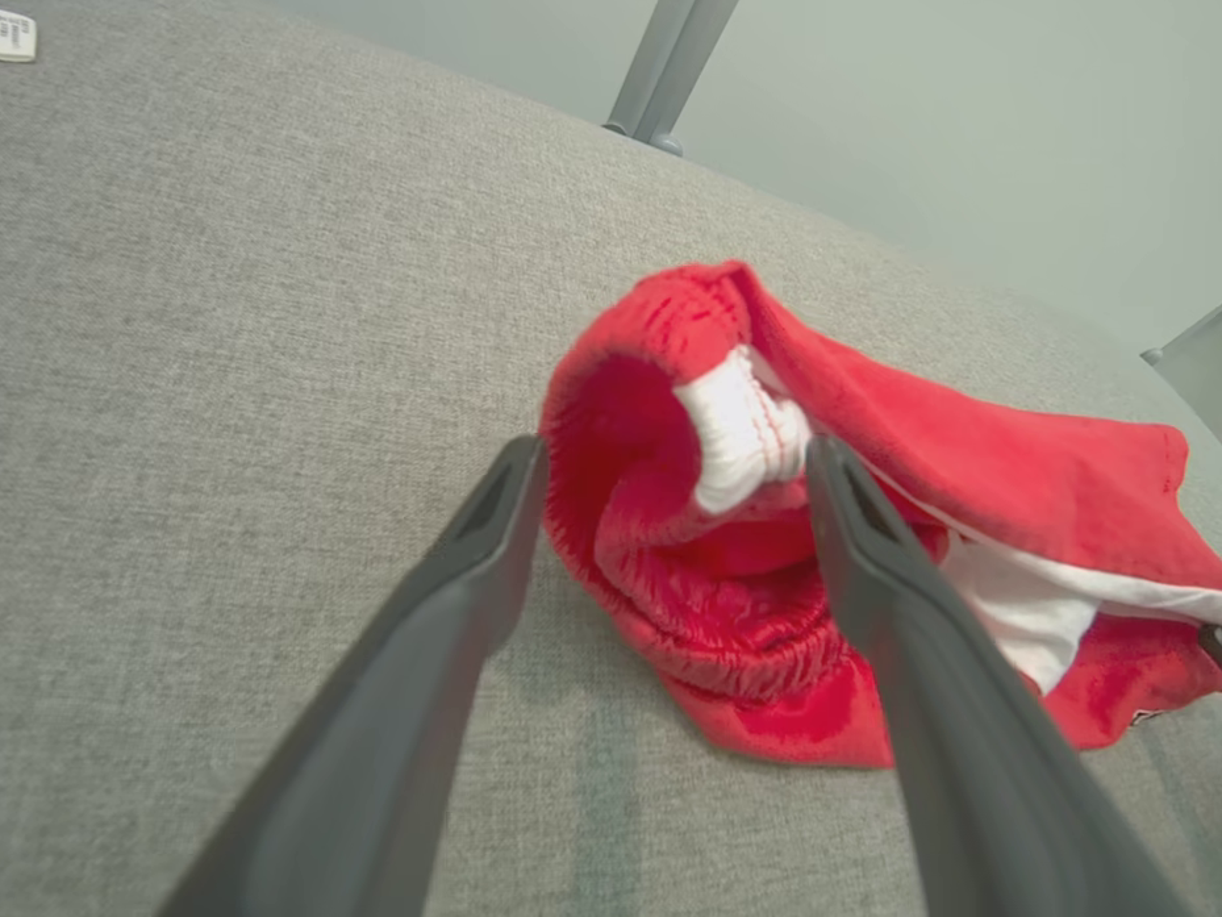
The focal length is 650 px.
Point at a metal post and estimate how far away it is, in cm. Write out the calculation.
Position in the image: (678, 50)
Edges: (644, 35), (707, 61)
Apparent size = sqrt((707 - 644)^2 + (61 - 35)^2) = 68 px
Real size: about 6.4 cm
Depth = focal length * real size / apparent size = 650 * 6.4 / 68 = 61.2 cm
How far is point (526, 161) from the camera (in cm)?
25.9
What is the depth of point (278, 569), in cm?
12.8
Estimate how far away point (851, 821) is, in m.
0.153
